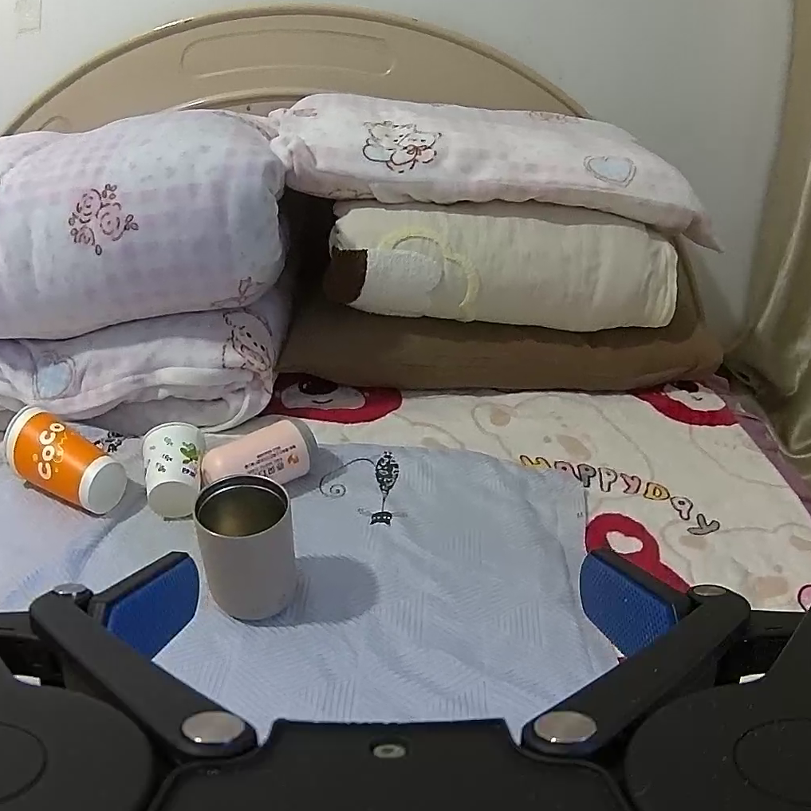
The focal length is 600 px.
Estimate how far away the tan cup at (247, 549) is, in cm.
48.9
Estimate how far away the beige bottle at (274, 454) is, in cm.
62.1
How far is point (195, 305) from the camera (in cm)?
66.2
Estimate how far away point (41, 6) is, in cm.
87.7
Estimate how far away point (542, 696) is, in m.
0.421
